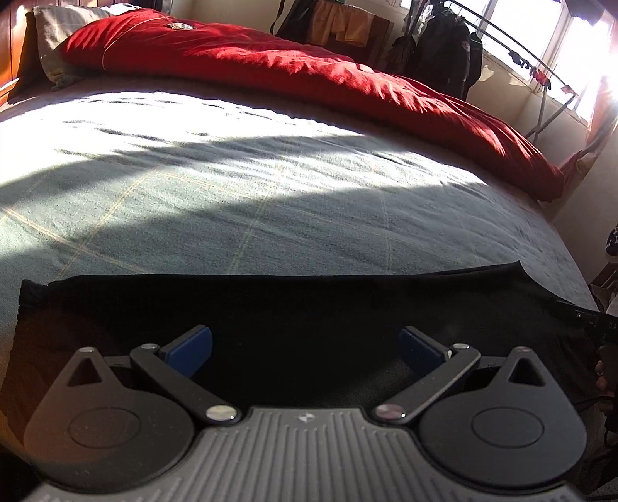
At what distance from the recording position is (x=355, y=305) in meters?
0.262

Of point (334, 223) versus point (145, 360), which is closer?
point (145, 360)

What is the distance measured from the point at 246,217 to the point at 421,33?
1979 mm

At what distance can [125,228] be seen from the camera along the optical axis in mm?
258

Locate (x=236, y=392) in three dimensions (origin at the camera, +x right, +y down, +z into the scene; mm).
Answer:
(-49, 94, 187)

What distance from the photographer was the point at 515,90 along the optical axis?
180.8 centimetres

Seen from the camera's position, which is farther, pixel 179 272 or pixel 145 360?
pixel 179 272

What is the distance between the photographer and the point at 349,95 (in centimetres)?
61.8

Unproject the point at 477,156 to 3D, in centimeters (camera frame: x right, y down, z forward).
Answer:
(51.0, -30.7, 70.3)

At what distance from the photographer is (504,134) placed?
2.408 ft

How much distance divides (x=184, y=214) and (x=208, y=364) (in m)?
0.172

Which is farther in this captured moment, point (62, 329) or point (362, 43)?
point (362, 43)

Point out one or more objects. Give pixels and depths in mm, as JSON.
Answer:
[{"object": "black garment", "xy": [309, 305], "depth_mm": 248}, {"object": "grey-green bedspread", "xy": [247, 193], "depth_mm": 343}]

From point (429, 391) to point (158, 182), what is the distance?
35.4 centimetres

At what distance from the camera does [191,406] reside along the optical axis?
0.204ft

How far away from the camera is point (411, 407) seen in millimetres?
59

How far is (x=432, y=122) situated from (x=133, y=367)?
0.807 m

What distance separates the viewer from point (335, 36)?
1.335 meters
